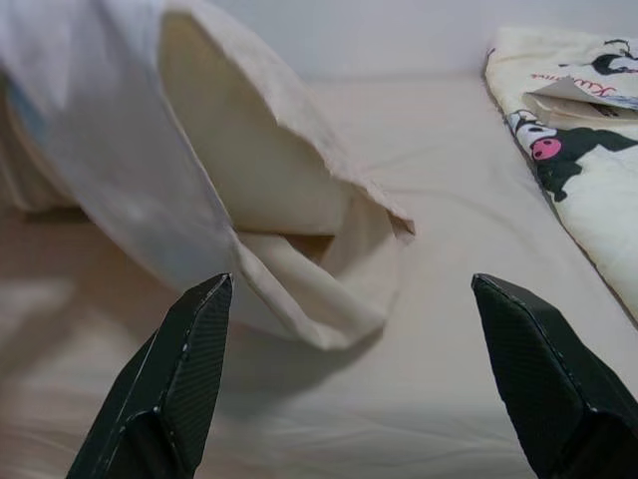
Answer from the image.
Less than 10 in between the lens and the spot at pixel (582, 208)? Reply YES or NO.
NO.
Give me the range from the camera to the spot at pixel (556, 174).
20.9 in.
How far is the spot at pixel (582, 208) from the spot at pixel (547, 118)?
9.3 in.
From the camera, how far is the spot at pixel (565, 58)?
32.8 in.
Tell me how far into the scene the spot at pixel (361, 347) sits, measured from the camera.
14.2 in.
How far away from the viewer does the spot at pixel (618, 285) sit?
15.3 in.
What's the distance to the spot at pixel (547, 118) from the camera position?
25.3 in.
